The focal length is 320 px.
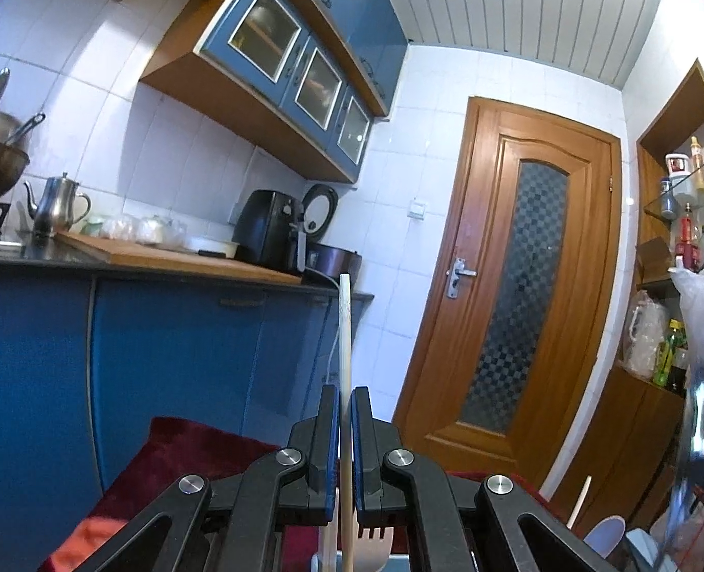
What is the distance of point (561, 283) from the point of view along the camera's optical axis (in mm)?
1196

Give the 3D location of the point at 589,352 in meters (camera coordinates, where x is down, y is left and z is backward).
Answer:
(0.274, -1.084, -1.115)

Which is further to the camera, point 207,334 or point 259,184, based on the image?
point 259,184

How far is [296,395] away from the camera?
108.1 centimetres

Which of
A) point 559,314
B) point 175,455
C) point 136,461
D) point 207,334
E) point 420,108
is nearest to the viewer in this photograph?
point 136,461

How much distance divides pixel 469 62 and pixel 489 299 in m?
1.360

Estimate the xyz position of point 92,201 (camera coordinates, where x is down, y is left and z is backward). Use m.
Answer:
(-0.270, 0.757, -0.671)

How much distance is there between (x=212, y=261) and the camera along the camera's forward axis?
0.735 meters

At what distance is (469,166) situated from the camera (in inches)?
53.70

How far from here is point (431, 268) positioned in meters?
1.426

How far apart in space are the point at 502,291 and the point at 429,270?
35.3 cm

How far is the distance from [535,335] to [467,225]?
0.583 m

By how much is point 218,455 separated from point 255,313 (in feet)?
1.534

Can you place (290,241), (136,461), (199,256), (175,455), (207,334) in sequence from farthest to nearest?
(290,241) → (199,256) → (207,334) → (175,455) → (136,461)

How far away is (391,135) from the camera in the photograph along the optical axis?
1533mm

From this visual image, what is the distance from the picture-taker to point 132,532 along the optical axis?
3.9cm

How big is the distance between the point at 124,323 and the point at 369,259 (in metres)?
1.216

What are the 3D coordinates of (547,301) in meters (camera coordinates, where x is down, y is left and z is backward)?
(0.053, -0.873, -1.216)

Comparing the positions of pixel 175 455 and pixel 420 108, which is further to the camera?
pixel 420 108

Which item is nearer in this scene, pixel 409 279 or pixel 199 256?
pixel 199 256

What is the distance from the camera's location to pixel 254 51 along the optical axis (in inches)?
28.37

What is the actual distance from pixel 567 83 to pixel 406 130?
1.034 metres

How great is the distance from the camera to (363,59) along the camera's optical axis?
3.700 ft
